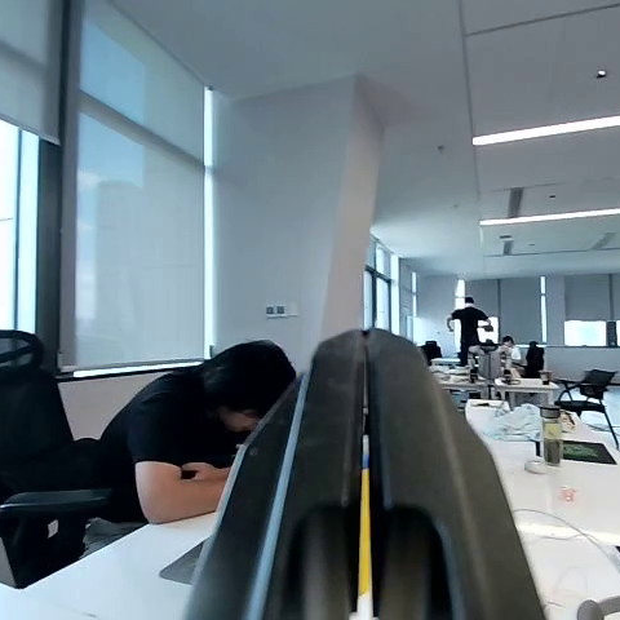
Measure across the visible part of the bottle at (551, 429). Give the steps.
Physical size ≈ 18.2 cm
Endpoints: (550, 405), (553, 465)
Apparent size = √((553 − 550)² + (465 − 405)²) = 60 px
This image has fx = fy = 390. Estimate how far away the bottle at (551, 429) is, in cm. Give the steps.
Distance from the camera = focal length × physical size ÷ apparent size = 390 × 18.2 ÷ 60 = 118.3 cm
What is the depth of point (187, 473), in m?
0.958
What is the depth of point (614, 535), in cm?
78.4
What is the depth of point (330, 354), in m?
0.080
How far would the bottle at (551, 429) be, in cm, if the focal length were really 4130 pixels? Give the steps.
Distance from the camera = focal length × physical size ÷ apparent size = 4130 × 18.2 ÷ 60 = 1252.8 cm
